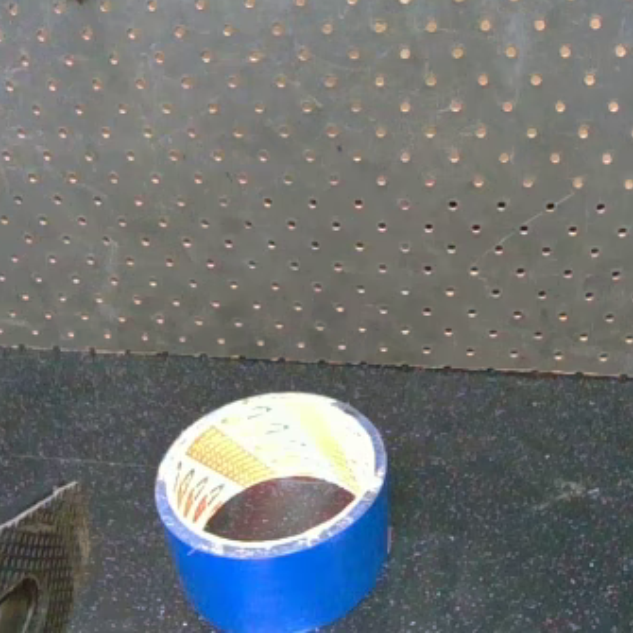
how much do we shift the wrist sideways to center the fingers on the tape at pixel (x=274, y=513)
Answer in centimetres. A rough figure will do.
5 to the left
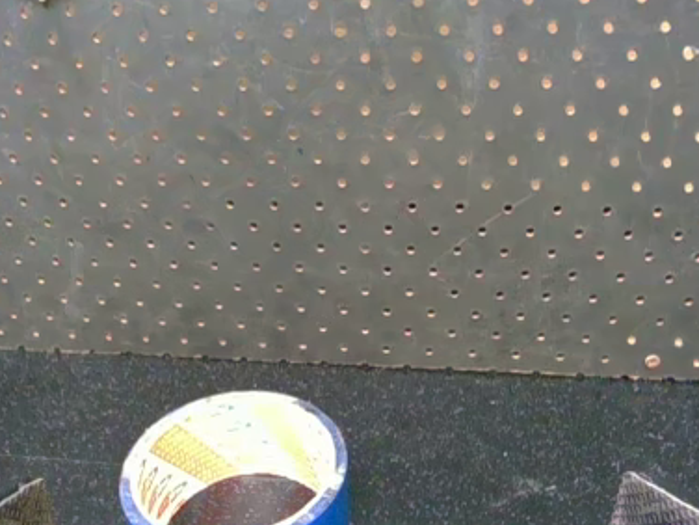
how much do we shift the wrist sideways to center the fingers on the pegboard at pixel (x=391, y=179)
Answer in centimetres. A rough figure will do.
3 to the right
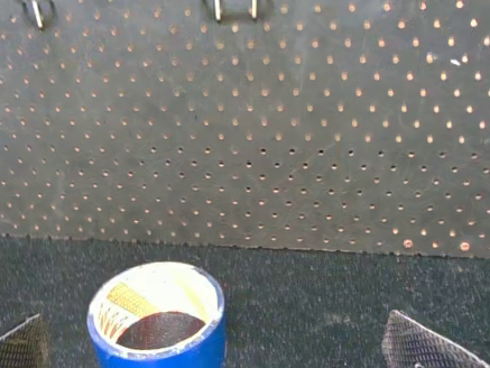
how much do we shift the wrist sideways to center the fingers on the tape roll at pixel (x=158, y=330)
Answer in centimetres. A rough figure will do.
5 to the left
